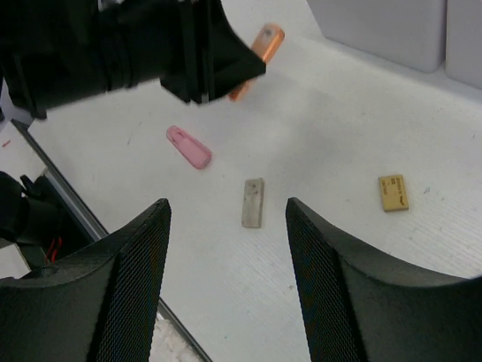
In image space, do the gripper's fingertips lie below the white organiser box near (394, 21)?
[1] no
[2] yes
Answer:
2
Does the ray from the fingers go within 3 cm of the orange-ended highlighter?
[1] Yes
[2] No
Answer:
2
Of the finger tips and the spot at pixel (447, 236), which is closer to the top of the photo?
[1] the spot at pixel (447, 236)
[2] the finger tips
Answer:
2
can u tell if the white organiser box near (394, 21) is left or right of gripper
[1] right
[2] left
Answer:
1
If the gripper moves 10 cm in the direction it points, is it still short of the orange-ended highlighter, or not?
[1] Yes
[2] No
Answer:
1
